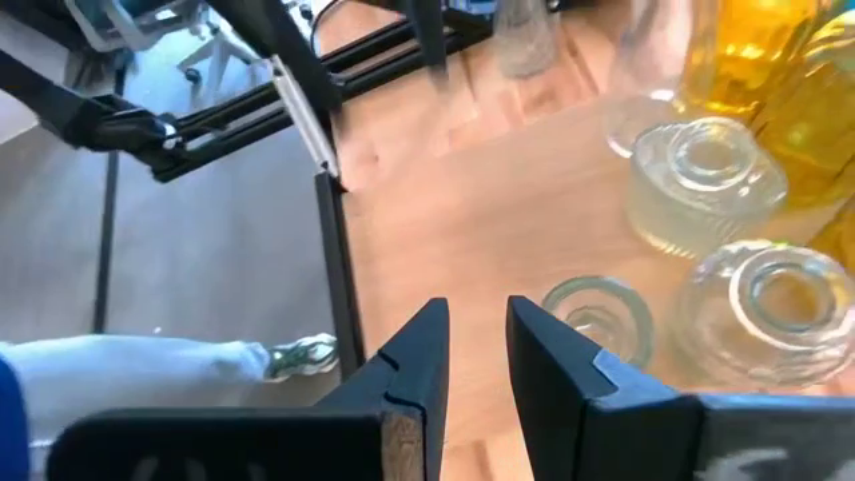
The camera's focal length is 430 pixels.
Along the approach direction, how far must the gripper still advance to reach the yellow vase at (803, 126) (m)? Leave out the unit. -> 0.115
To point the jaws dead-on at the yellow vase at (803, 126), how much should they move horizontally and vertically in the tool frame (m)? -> 0.164 to the right / 0.035 up
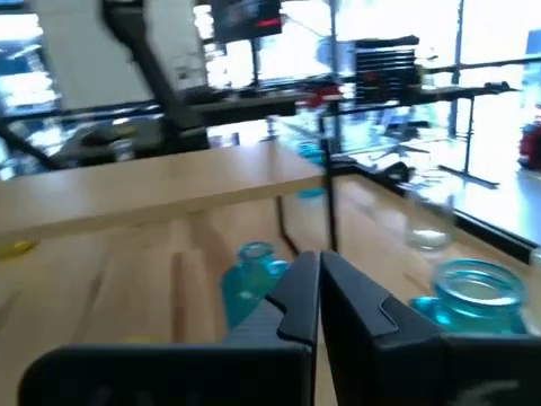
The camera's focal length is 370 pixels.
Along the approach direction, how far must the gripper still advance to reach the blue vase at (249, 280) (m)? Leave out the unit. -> 0.148
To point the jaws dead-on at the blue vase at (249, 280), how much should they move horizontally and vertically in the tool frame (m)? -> 0.037 to the left / 0.099 down
